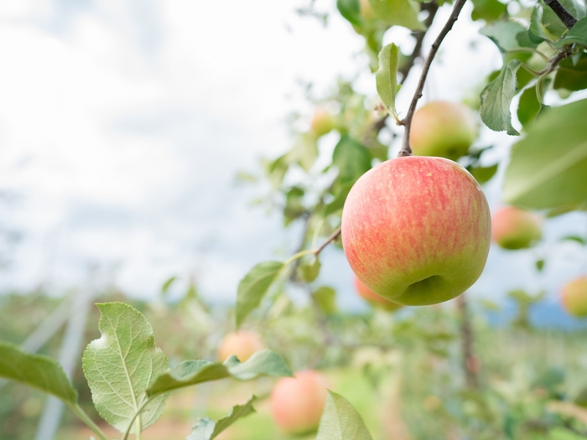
- the green leaf at 220,371 distance from lens (centimeters): 28.5
- sensor-to-blurred apple in background at 443,130 distance (centimeters): 55.2
- closer: point 420,121 or point 375,255: point 375,255
- distance from camera to point 387,188 (centimeters): 37.6
- point 444,249 distance from lens (centimeters): 35.8
